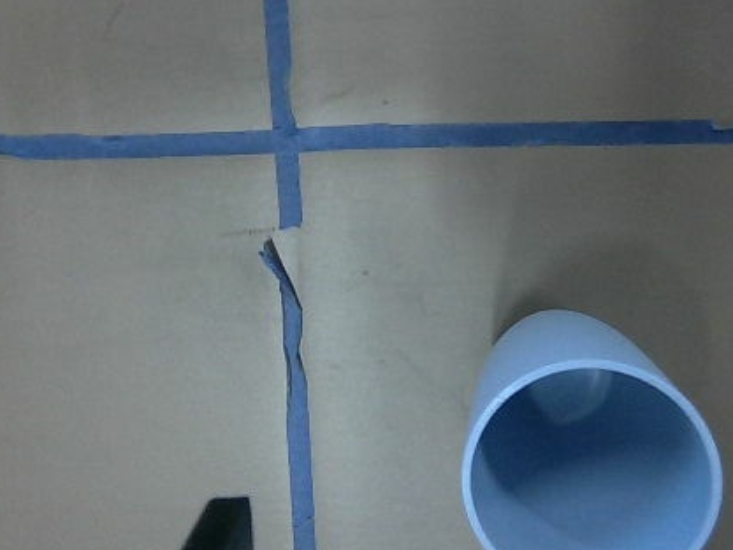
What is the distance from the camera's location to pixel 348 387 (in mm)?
350

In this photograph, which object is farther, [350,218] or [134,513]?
[134,513]

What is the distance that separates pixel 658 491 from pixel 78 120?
26.1cm

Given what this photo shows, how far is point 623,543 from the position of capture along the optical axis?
0.261 m

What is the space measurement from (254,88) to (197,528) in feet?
0.718

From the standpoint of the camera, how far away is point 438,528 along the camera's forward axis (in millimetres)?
361

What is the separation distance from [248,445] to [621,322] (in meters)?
0.167

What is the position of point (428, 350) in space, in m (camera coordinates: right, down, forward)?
(0.026, 0.031, 0.342)

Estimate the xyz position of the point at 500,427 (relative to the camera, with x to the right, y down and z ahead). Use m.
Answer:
(0.052, 0.060, 0.319)

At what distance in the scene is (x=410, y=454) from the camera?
354 mm

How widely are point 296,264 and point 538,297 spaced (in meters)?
0.101

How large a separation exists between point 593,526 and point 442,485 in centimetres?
9.5

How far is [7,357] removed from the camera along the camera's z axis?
1.198 feet

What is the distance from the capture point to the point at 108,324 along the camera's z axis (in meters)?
0.356

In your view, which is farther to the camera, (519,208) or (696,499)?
(519,208)

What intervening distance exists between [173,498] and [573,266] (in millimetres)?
202

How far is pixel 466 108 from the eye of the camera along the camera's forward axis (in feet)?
1.034

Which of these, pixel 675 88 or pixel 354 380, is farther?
pixel 354 380

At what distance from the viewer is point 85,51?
328 millimetres

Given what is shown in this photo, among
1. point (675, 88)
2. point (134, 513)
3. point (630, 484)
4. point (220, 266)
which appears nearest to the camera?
point (630, 484)

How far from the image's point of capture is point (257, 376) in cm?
35.4

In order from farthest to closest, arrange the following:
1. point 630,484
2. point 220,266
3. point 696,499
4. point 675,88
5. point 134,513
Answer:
point 134,513, point 220,266, point 675,88, point 630,484, point 696,499

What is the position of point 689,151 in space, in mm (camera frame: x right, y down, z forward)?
(127, -48, 309)
